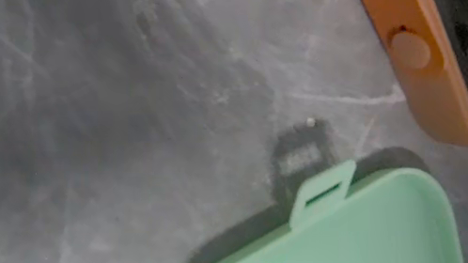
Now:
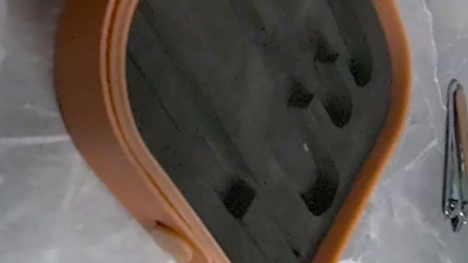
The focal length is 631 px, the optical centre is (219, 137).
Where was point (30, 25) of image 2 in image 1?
out of view
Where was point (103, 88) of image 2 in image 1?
out of view
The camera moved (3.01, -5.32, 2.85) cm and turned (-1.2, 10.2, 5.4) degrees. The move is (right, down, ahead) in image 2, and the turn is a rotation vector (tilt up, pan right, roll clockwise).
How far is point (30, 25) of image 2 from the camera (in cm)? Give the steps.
Same point in image 1: out of view, so can't triangulate
Depth by eye ~ 13.3 cm
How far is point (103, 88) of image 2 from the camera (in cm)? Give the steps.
Same point in image 1: out of view, so can't triangulate
Depth by eye ~ 12.6 cm
